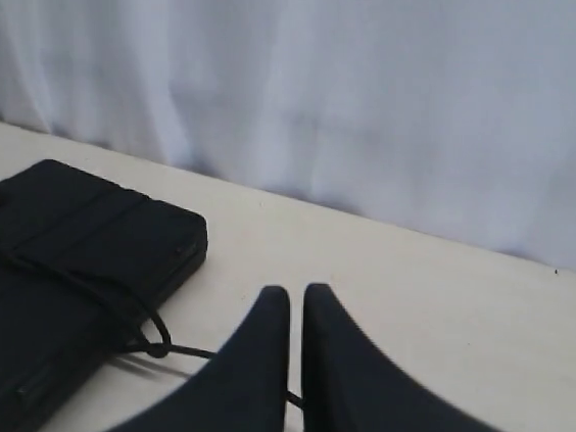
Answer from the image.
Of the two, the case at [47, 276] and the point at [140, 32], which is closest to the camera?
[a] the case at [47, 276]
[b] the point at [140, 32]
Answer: a
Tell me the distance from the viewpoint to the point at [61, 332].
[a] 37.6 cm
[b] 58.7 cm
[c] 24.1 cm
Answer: a
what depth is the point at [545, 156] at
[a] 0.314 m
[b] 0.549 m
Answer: b
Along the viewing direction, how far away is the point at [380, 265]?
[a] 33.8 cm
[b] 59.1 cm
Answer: b
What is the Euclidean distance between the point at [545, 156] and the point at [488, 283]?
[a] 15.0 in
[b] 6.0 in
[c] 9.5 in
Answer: b
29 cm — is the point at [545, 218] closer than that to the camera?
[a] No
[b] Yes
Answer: a
